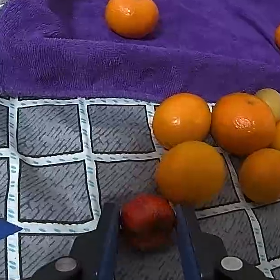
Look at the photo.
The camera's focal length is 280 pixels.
Q1. what is distance of the small red fruit near x=148, y=221 to the camera
Answer in meters. Answer in a sentence.
A1. The distance between the camera and the small red fruit near x=148, y=221 comes out to 0.116 meters.

Q2. Tell me the distance from the viewpoint to the spot at x=109, y=232. Answer in meters. Answer in a sentence.
A2. The camera sees the spot at x=109, y=232 at a depth of 0.095 meters.

Q3. For this image, is the spot at x=251, y=90 less than 0.1 meters away from the camera?
A3. no

